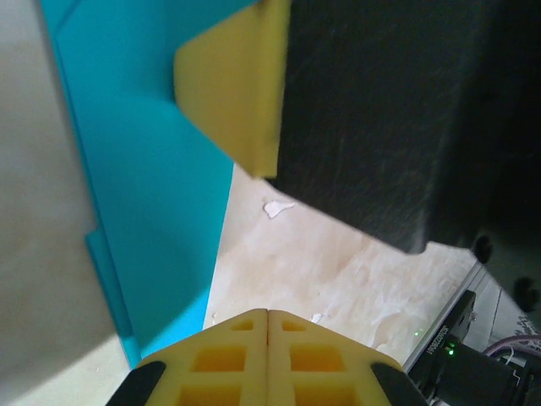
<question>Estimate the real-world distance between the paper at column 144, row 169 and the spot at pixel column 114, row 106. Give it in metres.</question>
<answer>0.017 meters</answer>
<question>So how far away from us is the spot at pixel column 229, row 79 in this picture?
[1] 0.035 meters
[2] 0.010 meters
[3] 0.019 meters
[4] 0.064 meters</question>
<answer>4</answer>
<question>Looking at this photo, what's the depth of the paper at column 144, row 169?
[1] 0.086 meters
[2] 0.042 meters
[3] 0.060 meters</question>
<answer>1</answer>
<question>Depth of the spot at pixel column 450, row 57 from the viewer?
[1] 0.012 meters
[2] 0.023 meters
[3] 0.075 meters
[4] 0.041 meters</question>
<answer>4</answer>
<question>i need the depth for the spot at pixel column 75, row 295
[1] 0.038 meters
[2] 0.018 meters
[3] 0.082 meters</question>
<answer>3</answer>
